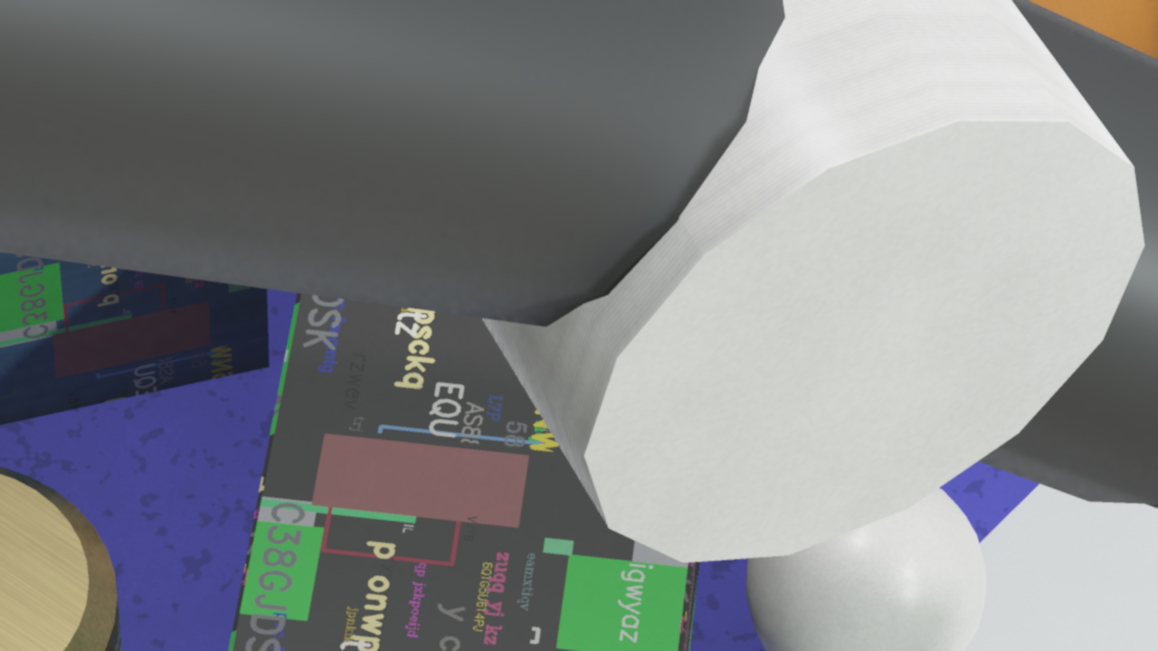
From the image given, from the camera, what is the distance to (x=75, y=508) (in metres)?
0.70

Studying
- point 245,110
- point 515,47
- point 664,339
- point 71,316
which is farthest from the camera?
point 71,316

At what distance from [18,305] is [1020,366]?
39.0cm

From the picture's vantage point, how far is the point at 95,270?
2.764 feet

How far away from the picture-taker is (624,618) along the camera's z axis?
75.2 centimetres

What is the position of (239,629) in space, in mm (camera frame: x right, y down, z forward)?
(-55, 49, 748)

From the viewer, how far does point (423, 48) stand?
15.87 inches

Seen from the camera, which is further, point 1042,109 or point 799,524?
point 799,524

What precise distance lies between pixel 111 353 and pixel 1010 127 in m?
0.43

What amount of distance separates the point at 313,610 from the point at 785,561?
0.328 feet

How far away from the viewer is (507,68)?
413 mm

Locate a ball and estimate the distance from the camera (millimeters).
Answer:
(876,586), 805 millimeters

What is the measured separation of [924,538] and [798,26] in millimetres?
366

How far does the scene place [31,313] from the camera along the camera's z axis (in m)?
0.85

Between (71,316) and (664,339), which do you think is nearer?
(664,339)

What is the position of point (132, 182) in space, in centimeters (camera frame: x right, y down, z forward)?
(-3.7, -1.2, 38.5)

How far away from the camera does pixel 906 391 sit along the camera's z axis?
1.562ft

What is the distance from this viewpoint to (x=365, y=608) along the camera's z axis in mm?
752
